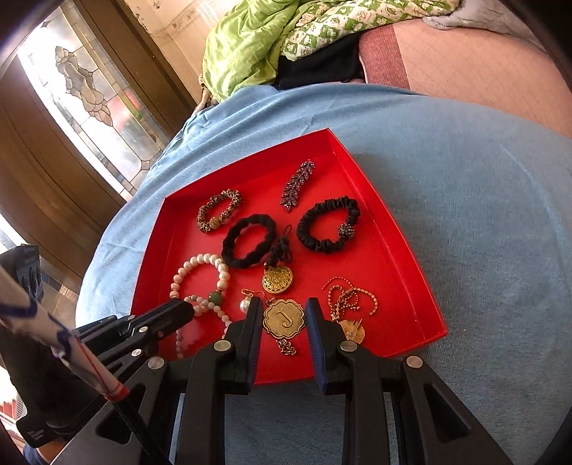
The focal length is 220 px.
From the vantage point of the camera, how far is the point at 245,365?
0.242 ft

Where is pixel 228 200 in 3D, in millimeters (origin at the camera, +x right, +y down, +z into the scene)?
(-67, -58, 261)

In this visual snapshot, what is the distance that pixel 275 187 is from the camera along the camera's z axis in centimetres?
24.3

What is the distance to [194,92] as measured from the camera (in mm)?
844

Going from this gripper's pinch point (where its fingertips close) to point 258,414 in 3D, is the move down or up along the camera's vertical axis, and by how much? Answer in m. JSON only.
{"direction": "down", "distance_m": 0.077}

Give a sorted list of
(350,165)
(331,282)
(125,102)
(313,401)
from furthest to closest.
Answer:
(125,102), (350,165), (331,282), (313,401)

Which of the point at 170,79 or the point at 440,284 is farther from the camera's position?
the point at 170,79

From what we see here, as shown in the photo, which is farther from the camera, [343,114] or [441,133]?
[343,114]

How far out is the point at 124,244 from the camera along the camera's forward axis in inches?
12.68

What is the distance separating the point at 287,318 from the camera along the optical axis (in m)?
0.12

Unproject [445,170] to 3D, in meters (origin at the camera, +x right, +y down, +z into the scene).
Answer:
(0.171, -0.080, 0.172)

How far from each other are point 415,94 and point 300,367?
1.657ft

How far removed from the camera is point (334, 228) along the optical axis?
0.18m

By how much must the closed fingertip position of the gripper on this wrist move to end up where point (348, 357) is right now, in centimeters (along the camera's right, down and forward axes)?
(2.4, 0.5, -5.7)

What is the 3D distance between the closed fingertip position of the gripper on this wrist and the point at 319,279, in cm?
4.3

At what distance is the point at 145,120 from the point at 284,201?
95.9cm

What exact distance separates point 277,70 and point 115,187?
762mm

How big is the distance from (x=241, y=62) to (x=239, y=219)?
475 mm

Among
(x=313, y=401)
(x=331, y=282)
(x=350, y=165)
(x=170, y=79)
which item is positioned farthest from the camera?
(x=170, y=79)

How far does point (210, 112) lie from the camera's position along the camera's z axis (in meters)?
0.51

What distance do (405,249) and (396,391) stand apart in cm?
8.4

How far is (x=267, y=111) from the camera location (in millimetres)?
374

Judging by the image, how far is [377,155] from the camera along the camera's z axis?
0.727ft

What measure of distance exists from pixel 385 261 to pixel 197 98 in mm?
1171

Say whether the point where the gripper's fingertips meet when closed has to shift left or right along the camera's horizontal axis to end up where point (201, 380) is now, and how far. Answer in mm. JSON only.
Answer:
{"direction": "left", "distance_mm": 28}

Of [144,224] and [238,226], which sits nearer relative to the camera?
[238,226]

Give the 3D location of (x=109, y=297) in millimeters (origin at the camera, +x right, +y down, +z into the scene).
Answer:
(-269, 78, 258)
